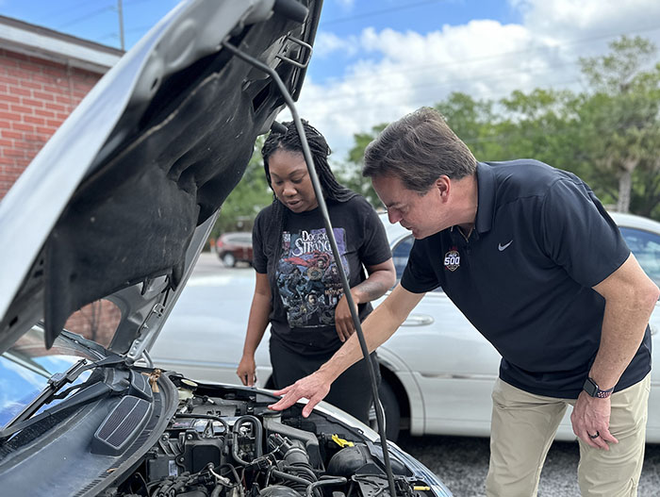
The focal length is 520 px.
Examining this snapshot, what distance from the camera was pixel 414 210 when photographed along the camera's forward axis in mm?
1714

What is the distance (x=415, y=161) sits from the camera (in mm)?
1646

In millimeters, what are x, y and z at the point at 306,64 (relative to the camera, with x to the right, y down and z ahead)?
(-66, -523, 1477)

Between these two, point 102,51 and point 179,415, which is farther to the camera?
point 102,51

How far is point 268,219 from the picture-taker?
2473 millimetres

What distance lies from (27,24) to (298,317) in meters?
4.15

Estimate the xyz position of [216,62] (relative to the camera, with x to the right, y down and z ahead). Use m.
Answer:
(-0.22, -0.36, 1.00)

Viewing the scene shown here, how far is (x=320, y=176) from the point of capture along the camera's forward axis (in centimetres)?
239

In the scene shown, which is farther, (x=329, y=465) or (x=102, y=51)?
(x=102, y=51)

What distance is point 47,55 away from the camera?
4887 mm

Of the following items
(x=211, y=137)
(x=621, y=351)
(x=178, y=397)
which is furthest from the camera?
(x=178, y=397)

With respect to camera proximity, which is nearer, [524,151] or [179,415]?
[179,415]

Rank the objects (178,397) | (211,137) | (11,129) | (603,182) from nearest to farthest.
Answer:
(211,137) < (178,397) < (11,129) < (603,182)

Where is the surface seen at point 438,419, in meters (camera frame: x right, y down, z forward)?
(0.66, 1.04, 3.15)

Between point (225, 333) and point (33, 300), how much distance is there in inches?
95.8

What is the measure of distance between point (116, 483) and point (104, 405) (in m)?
0.48

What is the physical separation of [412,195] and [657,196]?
33.2m

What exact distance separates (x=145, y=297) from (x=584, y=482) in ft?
5.85

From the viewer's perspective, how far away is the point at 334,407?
2.15m

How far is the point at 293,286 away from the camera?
2322mm

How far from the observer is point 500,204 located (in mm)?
1745

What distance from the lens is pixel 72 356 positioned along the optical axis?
2.06 metres

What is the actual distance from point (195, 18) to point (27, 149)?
4.86 metres
